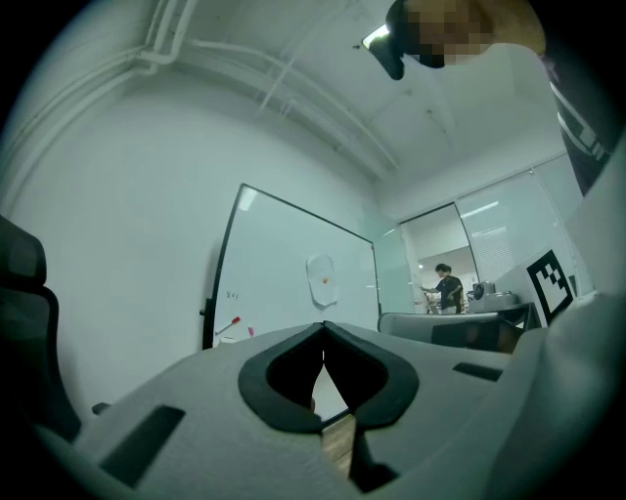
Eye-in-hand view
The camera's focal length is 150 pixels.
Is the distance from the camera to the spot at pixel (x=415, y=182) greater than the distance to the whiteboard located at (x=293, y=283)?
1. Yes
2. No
1. Yes
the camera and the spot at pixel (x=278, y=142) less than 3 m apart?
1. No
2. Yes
2. Yes
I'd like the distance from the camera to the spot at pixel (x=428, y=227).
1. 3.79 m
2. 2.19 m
2. 2.19 m
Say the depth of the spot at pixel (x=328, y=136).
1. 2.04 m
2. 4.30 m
1. 2.04 m
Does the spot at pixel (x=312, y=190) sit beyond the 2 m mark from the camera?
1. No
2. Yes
1. No
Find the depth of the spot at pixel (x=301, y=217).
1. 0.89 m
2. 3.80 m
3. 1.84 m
1. 0.89 m
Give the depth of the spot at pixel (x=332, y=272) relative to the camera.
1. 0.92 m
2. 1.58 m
1. 0.92 m
